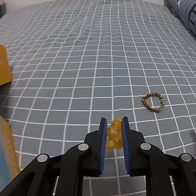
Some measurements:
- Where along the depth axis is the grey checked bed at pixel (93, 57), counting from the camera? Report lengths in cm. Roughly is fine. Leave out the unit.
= 43
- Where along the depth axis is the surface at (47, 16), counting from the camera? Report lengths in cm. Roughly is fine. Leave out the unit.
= 69
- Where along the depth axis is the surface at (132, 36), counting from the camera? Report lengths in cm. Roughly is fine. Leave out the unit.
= 54
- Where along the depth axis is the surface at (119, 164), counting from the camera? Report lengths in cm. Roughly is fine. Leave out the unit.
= 22
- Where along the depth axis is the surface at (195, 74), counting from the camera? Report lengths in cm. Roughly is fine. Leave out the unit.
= 38
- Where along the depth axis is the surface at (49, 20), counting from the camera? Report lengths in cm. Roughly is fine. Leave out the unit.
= 66
